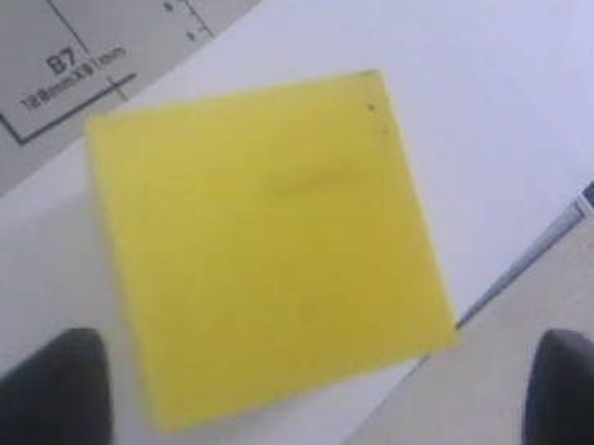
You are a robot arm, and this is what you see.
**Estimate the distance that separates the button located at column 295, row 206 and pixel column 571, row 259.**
Not found

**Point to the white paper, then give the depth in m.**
column 503, row 72, 0.24 metres

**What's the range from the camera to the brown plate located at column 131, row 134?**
Not found

